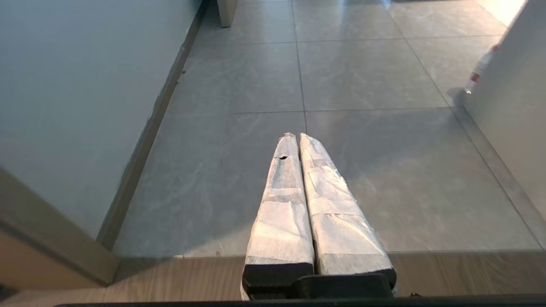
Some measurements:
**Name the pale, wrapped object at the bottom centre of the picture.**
A robot gripper

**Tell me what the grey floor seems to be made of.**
The grey floor seems to be made of large ceramic or stone tiles.

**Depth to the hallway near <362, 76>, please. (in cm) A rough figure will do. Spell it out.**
one hundred thirty-four centimetres

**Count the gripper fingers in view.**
Two

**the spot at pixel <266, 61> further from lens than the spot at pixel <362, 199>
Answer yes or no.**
yes

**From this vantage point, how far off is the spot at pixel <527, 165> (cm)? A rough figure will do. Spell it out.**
eighty-six centimetres

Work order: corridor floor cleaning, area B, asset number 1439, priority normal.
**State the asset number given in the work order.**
The asset number in the work order is 1439.

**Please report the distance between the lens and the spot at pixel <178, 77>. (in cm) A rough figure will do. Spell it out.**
one hundred thirty-eight centimetres

